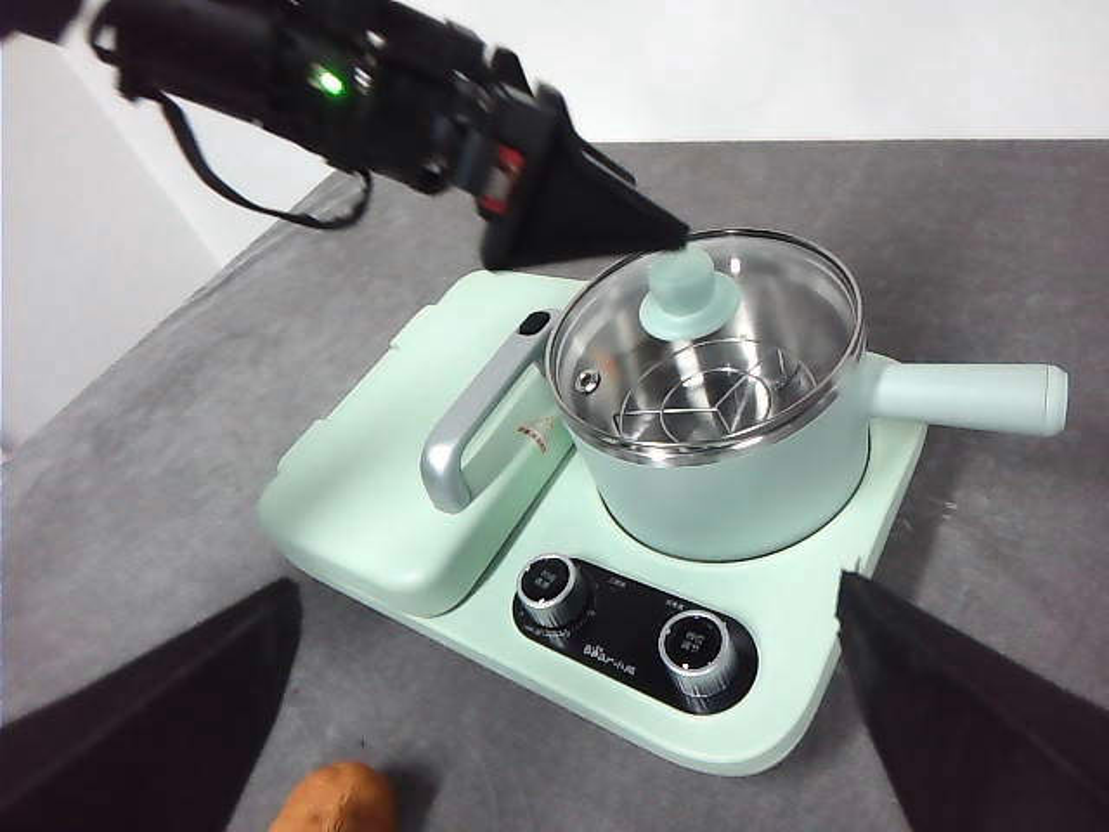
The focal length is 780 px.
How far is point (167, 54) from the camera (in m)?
0.27
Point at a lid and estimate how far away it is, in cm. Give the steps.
Position in the image: (695, 354)
Opposite edges: (557, 393), (857, 298)
Apparent span = sqrt((857 - 557)^2 + (393 - 298)^2) = 315 px
Real span ≈ 15.1 cm
Distance = focal length * real span / apparent span = 780 * 15.1 / 315 = 37.4 cm
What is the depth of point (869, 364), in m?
0.37
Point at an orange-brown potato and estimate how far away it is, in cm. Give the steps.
Position in the image: (343, 796)
Opposite edges: (290, 796), (394, 796)
Apparent span = 394 - 290 = 104 px
Real span ≈ 5.1 cm
Distance = focal length * real span / apparent span = 780 * 5.1 / 104 = 38.2 cm
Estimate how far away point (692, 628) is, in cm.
35.9
